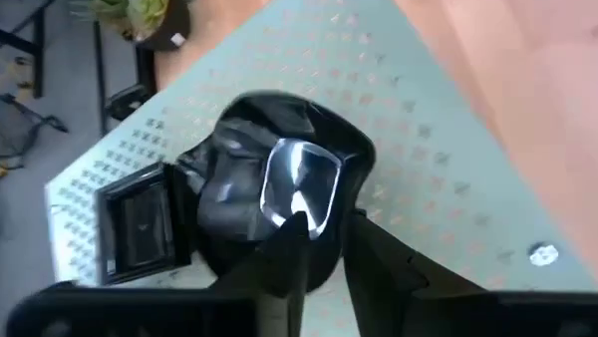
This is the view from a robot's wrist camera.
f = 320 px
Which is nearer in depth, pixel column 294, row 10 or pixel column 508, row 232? pixel column 508, row 232
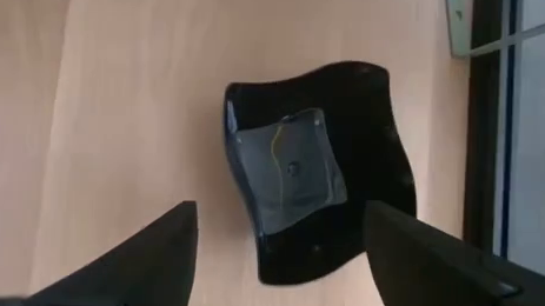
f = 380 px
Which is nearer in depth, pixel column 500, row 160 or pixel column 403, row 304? pixel column 403, row 304
